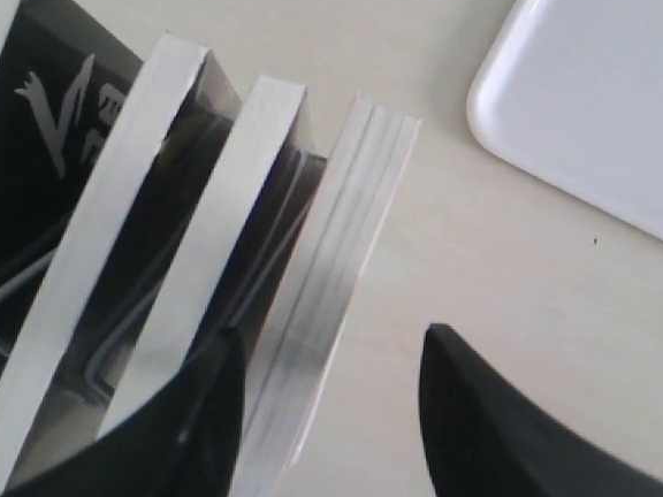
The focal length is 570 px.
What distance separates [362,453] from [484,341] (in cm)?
9.7

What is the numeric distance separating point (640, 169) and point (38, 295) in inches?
12.38

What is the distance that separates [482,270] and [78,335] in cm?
24.6

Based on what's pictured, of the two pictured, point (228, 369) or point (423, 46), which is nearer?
point (228, 369)

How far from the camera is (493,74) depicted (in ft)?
1.06

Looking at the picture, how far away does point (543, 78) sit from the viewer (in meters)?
0.33

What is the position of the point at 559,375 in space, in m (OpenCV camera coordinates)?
(0.131, 0.073, 0.331)

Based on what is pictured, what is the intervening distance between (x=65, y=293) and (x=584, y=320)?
28.8cm

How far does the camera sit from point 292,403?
126 mm

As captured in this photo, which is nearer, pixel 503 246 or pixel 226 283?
pixel 226 283

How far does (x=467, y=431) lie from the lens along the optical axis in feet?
0.29

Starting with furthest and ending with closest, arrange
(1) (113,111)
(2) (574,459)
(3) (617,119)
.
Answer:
(3) (617,119), (1) (113,111), (2) (574,459)

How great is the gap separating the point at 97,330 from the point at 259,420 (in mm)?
55

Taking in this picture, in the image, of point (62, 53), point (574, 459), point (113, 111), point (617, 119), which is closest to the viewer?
point (574, 459)

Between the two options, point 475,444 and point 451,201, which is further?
point 451,201

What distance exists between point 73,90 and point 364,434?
250 mm

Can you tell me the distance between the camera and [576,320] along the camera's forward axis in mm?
330

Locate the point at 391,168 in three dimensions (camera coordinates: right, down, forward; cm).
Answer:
(1.3, -1.7, 12.3)

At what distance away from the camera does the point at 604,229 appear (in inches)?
12.93

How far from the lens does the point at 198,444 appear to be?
3.35 inches

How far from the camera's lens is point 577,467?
0.231 ft

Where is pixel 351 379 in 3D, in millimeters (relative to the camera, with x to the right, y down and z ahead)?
(12, 76, 338)

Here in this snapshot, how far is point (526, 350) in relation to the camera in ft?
1.09
